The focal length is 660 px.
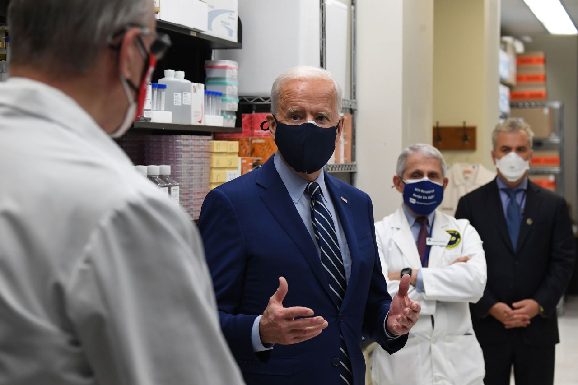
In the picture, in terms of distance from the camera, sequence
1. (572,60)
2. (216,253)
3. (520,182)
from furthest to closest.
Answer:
(572,60) → (520,182) → (216,253)

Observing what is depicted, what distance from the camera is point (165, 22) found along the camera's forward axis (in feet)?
9.50

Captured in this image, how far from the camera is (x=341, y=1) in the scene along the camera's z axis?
178 inches

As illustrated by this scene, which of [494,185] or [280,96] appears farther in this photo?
[494,185]

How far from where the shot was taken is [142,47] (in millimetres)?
966

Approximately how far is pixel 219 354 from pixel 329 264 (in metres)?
1.13

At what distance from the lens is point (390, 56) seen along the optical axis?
4566mm

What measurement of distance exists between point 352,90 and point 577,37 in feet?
26.5

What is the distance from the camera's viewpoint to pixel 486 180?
6082 millimetres

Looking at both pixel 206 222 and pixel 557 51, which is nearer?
pixel 206 222

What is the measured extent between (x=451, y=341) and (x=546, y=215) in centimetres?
108

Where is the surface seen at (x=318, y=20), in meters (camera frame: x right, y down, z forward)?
(0.17, -1.01, 3.88)

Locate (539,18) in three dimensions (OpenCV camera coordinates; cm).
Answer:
(298, -206, 787)

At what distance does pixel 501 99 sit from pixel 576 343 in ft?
10.7

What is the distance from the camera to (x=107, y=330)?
0.78 metres

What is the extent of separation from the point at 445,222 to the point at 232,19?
150cm

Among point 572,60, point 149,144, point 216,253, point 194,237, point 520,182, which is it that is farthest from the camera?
point 572,60

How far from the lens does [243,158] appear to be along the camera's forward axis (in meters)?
3.48

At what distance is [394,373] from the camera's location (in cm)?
293

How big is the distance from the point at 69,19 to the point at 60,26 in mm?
15

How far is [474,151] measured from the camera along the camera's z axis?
6.63 metres

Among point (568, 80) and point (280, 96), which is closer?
point (280, 96)

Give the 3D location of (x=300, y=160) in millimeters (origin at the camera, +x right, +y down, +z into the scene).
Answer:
(36, -98, 2053)
